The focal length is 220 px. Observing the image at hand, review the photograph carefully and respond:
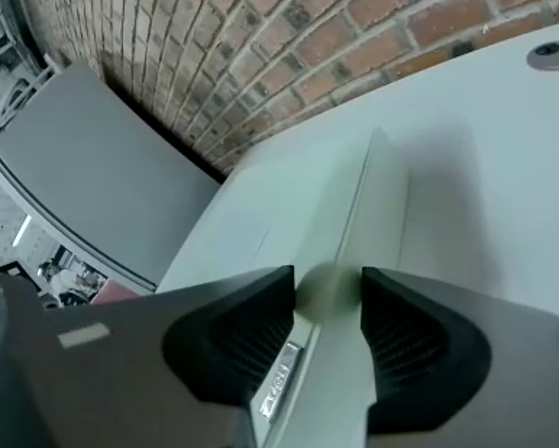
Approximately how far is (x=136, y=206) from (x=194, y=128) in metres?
0.37

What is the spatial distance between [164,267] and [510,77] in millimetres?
1066

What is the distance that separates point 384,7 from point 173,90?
2.217ft

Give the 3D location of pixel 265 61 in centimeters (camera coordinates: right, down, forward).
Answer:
(-4.1, -30.5, 35.1)

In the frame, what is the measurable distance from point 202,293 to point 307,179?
0.318 ft

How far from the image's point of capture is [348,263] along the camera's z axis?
0.11 m

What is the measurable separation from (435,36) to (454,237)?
10.47 inches

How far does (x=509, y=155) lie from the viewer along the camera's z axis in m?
0.09

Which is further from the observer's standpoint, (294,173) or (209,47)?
(209,47)

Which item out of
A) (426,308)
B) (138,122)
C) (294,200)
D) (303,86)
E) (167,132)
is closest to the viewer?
(426,308)

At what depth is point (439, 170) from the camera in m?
0.14

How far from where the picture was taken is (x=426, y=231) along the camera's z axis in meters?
0.13

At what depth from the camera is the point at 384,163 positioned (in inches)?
4.85

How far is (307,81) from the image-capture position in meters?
0.35

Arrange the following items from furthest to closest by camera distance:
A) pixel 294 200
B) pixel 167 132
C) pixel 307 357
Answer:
pixel 167 132 > pixel 294 200 > pixel 307 357

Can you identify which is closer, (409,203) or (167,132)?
(409,203)

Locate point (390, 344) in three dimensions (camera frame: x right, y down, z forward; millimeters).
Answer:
(43, 54, 85)

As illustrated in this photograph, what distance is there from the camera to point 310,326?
10.9 cm

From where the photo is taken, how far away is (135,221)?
2.668 ft

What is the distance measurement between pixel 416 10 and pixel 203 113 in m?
0.66

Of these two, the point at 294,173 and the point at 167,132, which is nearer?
the point at 294,173

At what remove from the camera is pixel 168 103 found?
0.71 m

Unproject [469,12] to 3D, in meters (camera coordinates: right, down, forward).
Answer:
(0.214, -0.236, 0.112)
